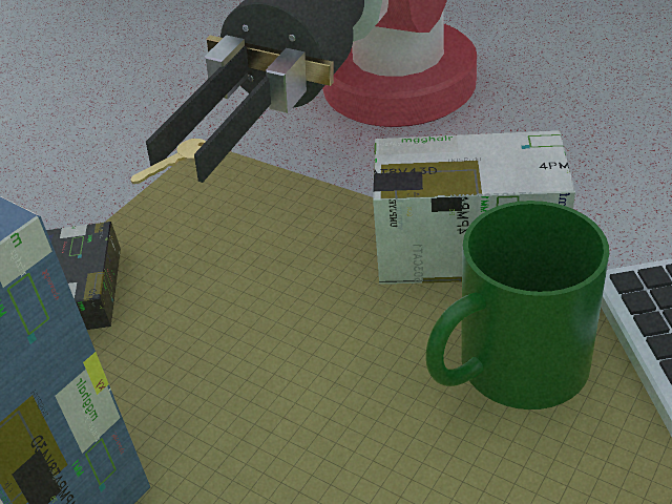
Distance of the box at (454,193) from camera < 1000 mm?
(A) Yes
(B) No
(A) Yes
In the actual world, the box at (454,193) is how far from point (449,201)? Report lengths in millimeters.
5 mm
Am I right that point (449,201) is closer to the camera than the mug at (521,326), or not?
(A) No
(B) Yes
(A) No
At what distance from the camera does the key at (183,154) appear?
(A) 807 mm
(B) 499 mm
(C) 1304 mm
(B) 499 mm
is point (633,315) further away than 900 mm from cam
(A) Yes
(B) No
(B) No
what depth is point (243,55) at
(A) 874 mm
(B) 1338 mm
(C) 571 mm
(C) 571 mm
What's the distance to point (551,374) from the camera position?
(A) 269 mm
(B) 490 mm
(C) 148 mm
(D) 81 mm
(B) 490 mm
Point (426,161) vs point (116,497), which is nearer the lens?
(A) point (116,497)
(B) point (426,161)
(A) point (116,497)
